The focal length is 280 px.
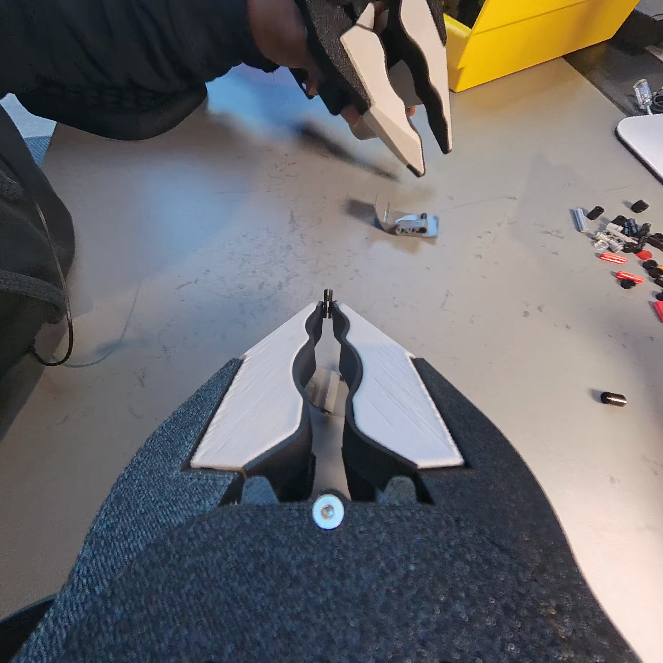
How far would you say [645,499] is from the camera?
146 mm

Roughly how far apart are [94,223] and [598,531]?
15.12 inches

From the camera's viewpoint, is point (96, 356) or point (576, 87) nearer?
point (96, 356)

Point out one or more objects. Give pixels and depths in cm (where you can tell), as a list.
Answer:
- black bag [25, 251]: 16.6 cm
- small black pin [327, 300]
- lone black pin [613, 398]: 16.1 cm
- grey holed brick [324, 391]: 16.8 cm
- dark sleeve [107, 64]: 23.6 cm
- assembly [409, 222]: 21.4 cm

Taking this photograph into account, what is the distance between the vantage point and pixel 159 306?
0.631 ft

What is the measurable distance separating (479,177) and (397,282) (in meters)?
0.142

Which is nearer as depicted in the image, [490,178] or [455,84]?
[490,178]

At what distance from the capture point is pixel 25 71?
0.779ft

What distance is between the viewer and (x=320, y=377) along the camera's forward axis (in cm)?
17.2

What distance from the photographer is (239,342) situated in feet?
0.596

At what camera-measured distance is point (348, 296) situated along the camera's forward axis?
19.8 cm

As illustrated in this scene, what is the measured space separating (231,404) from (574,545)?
0.594ft

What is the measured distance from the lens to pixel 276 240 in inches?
8.59

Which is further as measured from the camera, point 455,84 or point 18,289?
point 455,84

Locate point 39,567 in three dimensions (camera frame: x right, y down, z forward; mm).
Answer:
(-138, 112, 132)

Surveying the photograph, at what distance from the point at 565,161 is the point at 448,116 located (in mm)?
139

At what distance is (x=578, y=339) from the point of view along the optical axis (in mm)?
184

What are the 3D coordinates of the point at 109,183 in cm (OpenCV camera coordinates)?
(-19.3, -12.9, 24.3)
